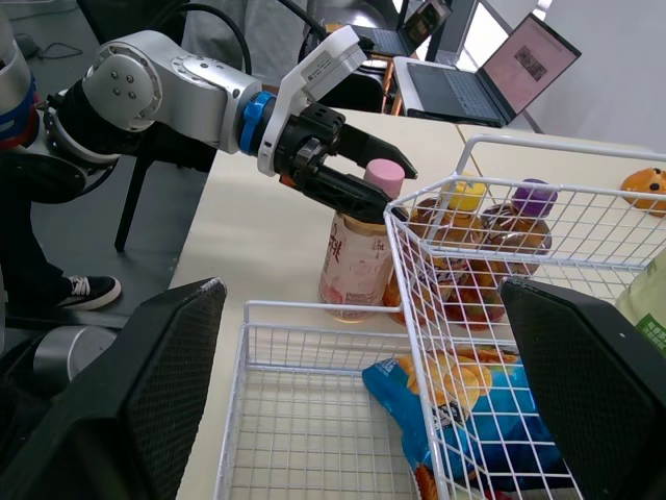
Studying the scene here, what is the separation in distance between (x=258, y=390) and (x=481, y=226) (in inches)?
8.98

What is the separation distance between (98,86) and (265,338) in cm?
24.1

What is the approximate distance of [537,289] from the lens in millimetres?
88

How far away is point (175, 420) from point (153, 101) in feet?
0.955

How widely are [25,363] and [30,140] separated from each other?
0.215 meters

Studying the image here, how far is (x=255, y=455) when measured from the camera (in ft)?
0.979

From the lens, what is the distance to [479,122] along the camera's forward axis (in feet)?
3.681

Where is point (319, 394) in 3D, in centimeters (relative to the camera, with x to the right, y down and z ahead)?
(-1.2, 11.9, 34.2)

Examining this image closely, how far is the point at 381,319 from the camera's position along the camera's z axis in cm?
40.5

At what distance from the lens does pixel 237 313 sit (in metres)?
0.384

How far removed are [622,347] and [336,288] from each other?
0.311 meters

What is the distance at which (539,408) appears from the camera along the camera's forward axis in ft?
0.288

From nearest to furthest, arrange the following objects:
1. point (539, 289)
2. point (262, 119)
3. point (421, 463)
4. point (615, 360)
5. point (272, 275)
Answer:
point (615, 360)
point (539, 289)
point (421, 463)
point (262, 119)
point (272, 275)

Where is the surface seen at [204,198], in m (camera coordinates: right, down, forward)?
(-0.161, -0.068, 0.504)

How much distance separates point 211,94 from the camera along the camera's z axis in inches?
11.73

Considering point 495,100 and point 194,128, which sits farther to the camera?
point 495,100

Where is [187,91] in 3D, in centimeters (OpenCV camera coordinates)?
(-10.8, -11.9, 29.7)

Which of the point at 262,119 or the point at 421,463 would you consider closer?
the point at 421,463

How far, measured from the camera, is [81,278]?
1208mm

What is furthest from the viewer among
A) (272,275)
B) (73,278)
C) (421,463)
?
(73,278)

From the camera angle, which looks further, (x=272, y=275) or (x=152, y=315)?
(x=272, y=275)

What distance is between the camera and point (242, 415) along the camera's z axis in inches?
12.51

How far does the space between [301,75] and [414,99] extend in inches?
37.66
